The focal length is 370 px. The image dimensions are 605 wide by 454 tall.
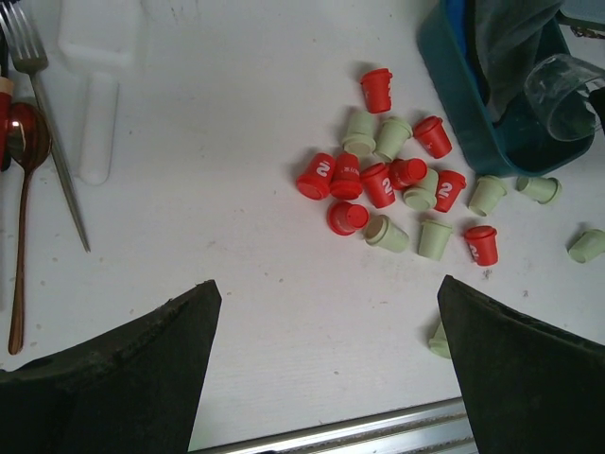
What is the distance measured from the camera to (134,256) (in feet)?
1.13

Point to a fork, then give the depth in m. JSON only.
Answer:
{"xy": [52, 142], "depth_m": 0.328}

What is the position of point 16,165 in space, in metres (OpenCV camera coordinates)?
(-0.250, -0.055, 0.320)

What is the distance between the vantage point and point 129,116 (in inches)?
13.97

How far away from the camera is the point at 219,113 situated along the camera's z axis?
1.251ft

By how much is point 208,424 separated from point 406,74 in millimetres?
448

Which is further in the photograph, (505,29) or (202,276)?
(505,29)

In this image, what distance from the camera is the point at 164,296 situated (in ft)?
1.15

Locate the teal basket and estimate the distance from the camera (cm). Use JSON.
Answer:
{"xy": [463, 104], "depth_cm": 42.5}

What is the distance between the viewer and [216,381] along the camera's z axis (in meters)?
0.36

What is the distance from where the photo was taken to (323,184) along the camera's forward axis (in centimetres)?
37.6

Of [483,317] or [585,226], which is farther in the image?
[585,226]

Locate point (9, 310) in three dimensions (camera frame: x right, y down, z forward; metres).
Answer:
(-0.248, 0.069, 0.310)

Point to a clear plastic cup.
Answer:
(562,90)

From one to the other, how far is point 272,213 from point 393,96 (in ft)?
0.69

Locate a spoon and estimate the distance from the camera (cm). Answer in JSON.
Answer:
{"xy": [27, 147], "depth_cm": 31.2}

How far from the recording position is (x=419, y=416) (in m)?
0.42

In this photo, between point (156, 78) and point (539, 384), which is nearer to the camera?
point (539, 384)

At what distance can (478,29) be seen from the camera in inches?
16.37

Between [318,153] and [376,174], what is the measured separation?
2.68 inches

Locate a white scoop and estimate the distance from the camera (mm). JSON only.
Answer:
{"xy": [95, 85], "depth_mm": 336}

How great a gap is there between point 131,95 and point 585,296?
62.1cm
